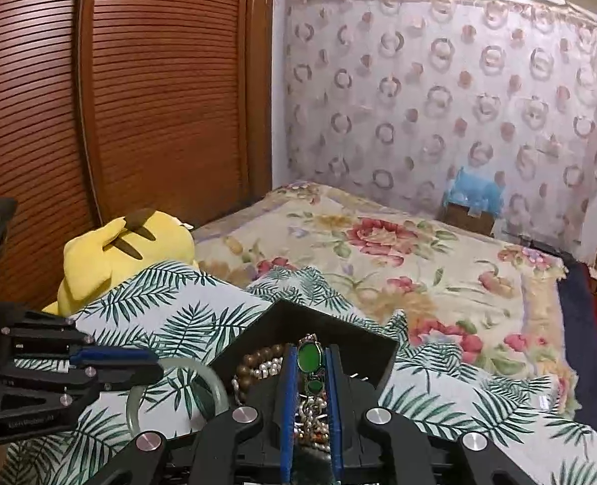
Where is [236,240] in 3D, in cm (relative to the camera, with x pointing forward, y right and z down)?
(102.2, -20.5, -1.0)

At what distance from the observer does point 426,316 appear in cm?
74.4

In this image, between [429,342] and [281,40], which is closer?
[429,342]

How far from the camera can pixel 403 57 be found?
1.633m

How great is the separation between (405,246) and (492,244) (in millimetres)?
402

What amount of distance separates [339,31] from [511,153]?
4.439ft

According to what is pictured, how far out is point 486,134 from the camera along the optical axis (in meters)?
1.575

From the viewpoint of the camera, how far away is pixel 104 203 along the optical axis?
32.32 inches

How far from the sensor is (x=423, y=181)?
190.7 centimetres

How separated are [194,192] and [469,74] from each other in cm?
167.4

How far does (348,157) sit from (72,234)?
178.4 cm

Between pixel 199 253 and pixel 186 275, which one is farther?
pixel 199 253

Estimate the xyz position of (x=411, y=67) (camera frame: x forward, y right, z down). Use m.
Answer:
(1.636, 0.681, -1.121)

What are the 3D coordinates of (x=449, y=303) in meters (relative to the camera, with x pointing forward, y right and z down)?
(0.798, 0.428, 0.165)

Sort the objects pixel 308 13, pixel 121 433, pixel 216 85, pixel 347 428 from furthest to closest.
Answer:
pixel 308 13 > pixel 216 85 > pixel 121 433 > pixel 347 428

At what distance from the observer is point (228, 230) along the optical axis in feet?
3.499

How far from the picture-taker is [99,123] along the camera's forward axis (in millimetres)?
728

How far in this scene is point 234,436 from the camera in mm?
65

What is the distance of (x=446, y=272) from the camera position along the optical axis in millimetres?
952

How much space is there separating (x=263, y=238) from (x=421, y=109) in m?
1.382

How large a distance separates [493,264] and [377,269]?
46.9cm

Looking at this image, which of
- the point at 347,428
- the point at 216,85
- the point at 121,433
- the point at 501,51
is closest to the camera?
the point at 347,428

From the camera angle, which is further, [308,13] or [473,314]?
[308,13]
